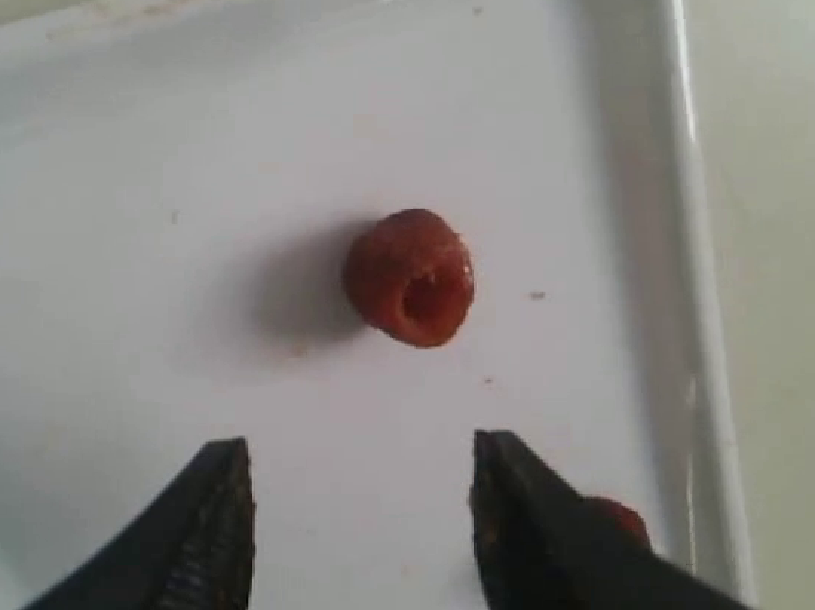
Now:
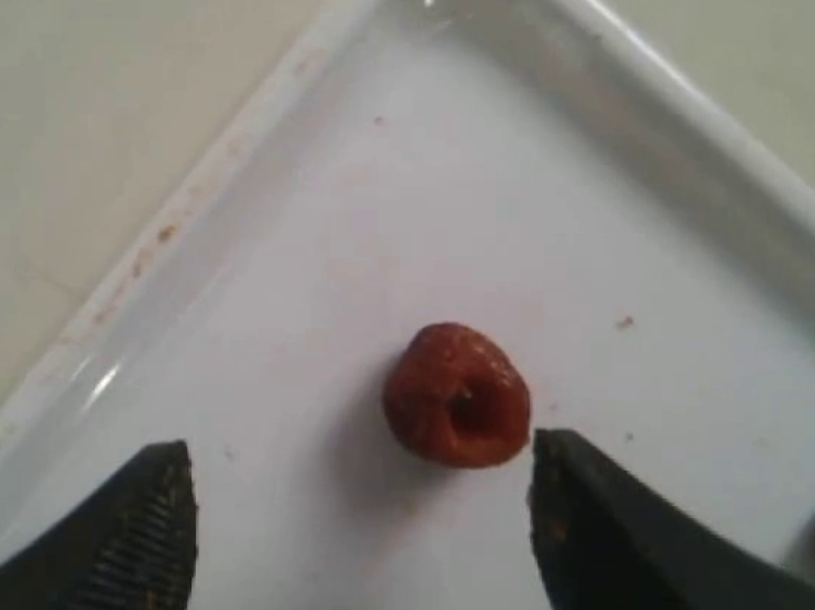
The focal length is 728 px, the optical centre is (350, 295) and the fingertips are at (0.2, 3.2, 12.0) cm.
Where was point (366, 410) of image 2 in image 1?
[318, 250]
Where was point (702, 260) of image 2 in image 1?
[612, 280]
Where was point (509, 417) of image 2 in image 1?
[449, 315]
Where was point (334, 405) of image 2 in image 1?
[295, 232]
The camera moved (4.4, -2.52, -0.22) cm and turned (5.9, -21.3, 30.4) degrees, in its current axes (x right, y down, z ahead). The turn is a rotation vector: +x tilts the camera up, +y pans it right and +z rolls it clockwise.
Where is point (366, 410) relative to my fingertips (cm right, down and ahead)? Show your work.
In image 1: (318, 250)
Lens distortion: small
With the camera's turn undone = (318, 250) rotated by (-5.9, 21.3, -30.4) degrees = (585, 272)
Disparity in x = 585 - 366 = 219 px
Pixels from centre = 585 - 350 = 235 px
Depth = (focal length · move right - pixels from centre · move ahead) / disparity = (728 · 4.4 - 235 · (-0.22)) / 219 = (3203.2 - (-51.7)) / 219 = 3254.9 / 219 = 14.9 cm
Right of the camera = (x - centre x) · depth / focal length = (366 - 350) · 14.9 / 728 = 0.3 cm
Down from the camera = (y - centre y) · depth / focal length = (410 - 295) · 14.9 / 728 = 2.4 cm
Offset = (right, down, depth) - fingertips = (0.3, 2.4, 14.9) - (0.2, 3.2, 12.0) = (0.1, -0.8, 2.9) cm
If I closed now, would that point be between the fingertips? no
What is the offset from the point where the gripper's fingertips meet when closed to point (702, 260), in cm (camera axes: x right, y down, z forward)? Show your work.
In image 1: (612, 280)
Lens distortion: small
With the camera's turn undone = (612, 280) rotated by (-5.9, 21.3, -30.4) degrees = (928, 116)
Disparity in x = 928 - 702 = 226 px
Pixels from centre = 928 - 350 = 578 px
Depth = (focal length · move right - pixels from centre · move ahead) / disparity = (728 · 4.4 - 578 · (-0.22)) / 226 = (3203.2 - (-127.16)) / 226 = 3330.36 / 226 = 14.7 cm
Right of the camera = (x - centre x) · depth / focal length = (702 - 350) · 14.7 / 728 = 7.1 cm
Down from the camera = (y - centre y) · depth / focal length = (260 - 295) · 14.7 / 728 = -0.7 cm
Offset = (right, down, depth) - fingertips = (7.1, -0.7, 14.7) - (0.2, 3.2, 12.0) = (6.9, -3.9, 2.7) cm
If I closed now, would that point be between the fingertips? no
